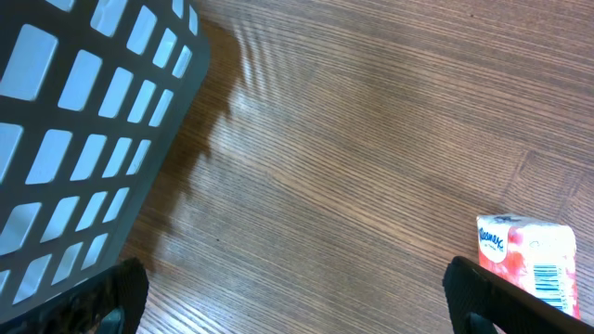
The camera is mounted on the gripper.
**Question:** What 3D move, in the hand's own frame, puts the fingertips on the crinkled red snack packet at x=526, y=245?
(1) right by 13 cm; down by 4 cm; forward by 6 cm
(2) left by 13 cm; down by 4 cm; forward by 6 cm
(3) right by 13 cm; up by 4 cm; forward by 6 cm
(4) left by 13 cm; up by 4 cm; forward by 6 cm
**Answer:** (1)

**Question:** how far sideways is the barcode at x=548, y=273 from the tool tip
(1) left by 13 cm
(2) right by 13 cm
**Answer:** (2)

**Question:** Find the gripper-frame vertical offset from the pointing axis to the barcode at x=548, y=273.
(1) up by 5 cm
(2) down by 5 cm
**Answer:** (2)

